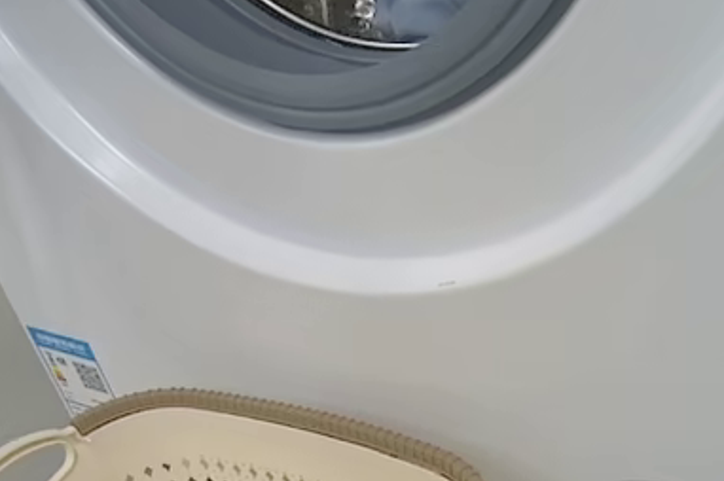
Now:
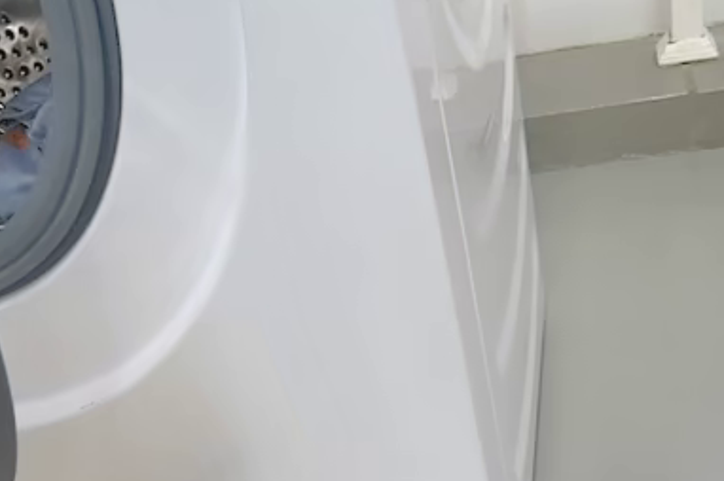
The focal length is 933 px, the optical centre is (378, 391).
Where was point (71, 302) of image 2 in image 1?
[463, 154]
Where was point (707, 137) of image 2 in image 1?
out of view
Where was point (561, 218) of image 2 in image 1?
out of view
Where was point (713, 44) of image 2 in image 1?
out of view
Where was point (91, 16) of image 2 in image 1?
out of view
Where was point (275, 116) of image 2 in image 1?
out of view
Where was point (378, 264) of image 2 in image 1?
out of view
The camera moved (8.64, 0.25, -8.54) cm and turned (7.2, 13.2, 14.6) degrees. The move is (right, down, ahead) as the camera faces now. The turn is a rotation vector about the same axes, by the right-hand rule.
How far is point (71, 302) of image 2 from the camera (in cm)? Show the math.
Match in image 1: (463, 154)
Lens distortion: small
Without the rotation = (463, 154) rotated by (-7.2, -13.2, -14.6) degrees = (202, 286)
Parallax in x = 202 − 71 = 131 px
Pixels from centre = 202 − 378 = -176 px
Depth = (focal length × move right − pixels from centre × move ahead) ÷ parallax = (933 × 8.64 − (-176) × (-8.54)) ÷ 131 = (8061.12 − 1503.04) ÷ 131 = 6558.08 ÷ 131 = 50.1 cm
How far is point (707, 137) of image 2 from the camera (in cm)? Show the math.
Match in image 1: out of view, so can't triangulate
Depth by eye ≈ 110.5 cm
